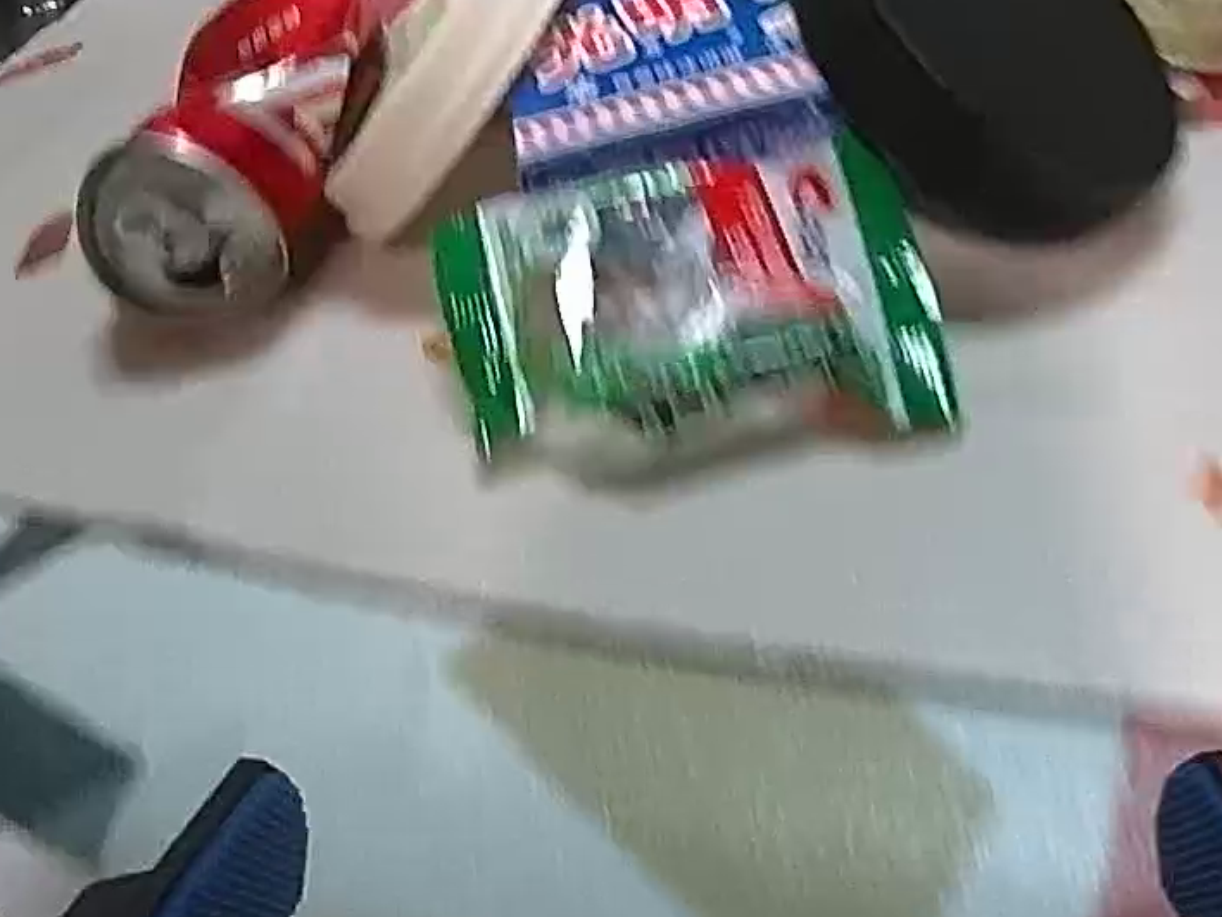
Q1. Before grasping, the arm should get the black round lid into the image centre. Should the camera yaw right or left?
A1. right

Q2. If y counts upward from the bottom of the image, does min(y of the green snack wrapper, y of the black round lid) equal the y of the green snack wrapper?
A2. yes

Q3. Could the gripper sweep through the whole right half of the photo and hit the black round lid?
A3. yes

